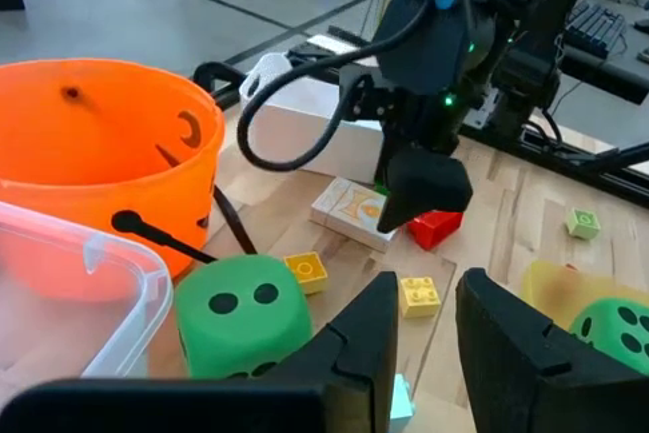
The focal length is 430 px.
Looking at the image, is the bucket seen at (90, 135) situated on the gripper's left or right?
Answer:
left
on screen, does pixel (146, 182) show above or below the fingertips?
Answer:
above
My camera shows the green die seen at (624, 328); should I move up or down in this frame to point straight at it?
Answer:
down
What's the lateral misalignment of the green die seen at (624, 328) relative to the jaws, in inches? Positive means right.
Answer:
+7.0
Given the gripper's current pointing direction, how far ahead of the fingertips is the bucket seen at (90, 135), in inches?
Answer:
11.0
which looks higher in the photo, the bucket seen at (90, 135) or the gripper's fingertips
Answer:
the bucket seen at (90, 135)
